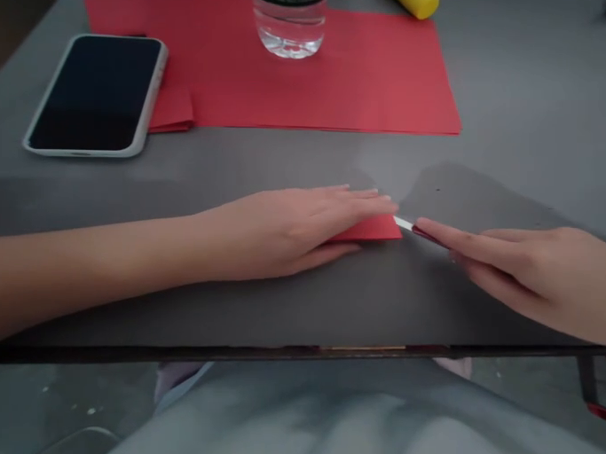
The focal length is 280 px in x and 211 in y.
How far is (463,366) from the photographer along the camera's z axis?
445 millimetres

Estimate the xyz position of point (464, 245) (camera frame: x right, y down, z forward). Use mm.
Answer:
(102, 15, 166)

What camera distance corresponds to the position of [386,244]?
0.685 ft

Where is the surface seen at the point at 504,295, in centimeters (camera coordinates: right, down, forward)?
(11.5, 5.2, 15.4)

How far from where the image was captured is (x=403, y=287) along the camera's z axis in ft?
0.679

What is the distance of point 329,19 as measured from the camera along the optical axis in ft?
0.860

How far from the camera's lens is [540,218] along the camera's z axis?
8.70 inches

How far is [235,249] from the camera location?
0.158m

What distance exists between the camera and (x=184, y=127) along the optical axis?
0.757 feet

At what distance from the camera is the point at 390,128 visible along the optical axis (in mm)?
234

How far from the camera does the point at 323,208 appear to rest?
168mm

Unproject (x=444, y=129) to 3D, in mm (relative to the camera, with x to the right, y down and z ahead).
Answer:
(136, -124, 235)
